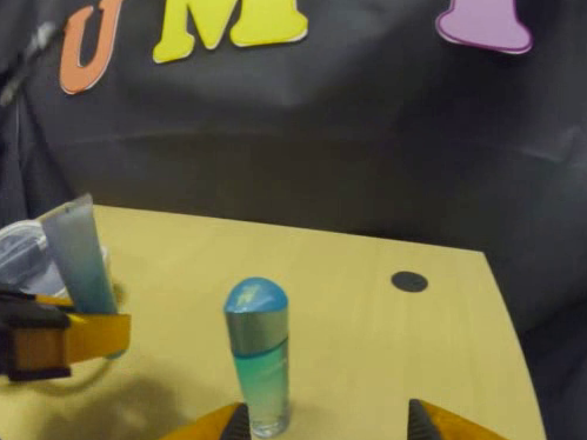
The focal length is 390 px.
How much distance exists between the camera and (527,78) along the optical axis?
538 mm

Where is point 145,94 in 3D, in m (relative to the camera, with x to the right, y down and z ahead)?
(-0.306, -0.304, 0.726)

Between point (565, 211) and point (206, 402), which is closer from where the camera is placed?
point (206, 402)

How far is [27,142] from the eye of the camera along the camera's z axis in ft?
2.55

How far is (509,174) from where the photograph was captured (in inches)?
23.79

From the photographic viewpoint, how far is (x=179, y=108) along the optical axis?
0.72m

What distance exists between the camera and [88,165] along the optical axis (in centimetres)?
80.3

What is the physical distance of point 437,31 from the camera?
1.813ft

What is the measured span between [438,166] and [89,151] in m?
0.73

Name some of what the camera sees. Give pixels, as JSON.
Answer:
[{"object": "bottle", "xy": [260, 354]}]

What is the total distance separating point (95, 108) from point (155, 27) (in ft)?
0.79

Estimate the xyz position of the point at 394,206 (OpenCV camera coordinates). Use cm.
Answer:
(18.2, -3.2, 68.7)

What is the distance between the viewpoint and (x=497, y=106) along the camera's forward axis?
57.3 centimetres

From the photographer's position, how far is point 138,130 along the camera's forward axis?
2.487 feet

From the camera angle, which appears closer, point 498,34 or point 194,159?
point 498,34

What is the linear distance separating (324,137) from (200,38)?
13.00 inches

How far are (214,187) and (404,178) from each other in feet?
1.20

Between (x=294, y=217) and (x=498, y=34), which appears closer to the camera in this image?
(x=498, y=34)
